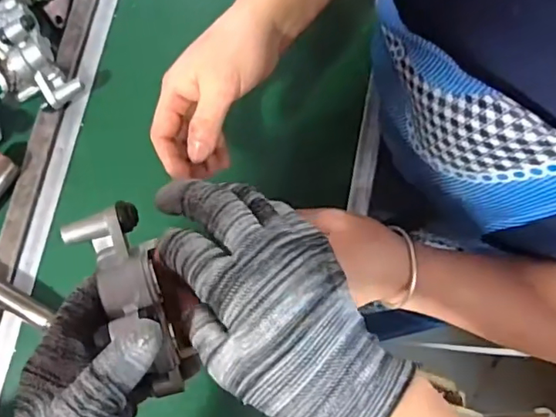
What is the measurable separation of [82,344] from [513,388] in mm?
1060

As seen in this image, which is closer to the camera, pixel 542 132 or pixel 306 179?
pixel 542 132

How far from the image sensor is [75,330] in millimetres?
263

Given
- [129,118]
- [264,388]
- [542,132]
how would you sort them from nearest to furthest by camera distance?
1. [264,388]
2. [542,132]
3. [129,118]

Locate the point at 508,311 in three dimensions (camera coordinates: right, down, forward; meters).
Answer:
(0.161, 0.076, 0.435)

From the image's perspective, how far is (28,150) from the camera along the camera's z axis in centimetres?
45.2

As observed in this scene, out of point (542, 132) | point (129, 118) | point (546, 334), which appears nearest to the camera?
point (542, 132)

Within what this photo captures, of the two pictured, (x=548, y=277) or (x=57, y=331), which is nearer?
(x=57, y=331)

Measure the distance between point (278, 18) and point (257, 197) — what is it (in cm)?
16.6

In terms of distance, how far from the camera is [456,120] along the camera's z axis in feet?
1.174

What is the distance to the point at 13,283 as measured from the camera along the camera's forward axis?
42.0 centimetres

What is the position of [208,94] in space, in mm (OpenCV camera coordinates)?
(-48, -76, 359)

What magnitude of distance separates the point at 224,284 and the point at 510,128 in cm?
19.3

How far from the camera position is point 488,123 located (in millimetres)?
344

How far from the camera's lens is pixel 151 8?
51.0cm

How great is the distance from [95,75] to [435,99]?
0.298m

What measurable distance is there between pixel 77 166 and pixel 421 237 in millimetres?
351

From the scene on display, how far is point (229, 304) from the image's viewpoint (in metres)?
0.239

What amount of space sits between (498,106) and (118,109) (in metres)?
0.307

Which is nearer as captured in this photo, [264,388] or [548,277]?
[264,388]

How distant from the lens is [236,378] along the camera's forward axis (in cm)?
25.1

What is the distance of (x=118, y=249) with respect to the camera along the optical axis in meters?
0.279

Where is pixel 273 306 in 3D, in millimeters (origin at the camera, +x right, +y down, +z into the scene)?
(-4, 43, 239)
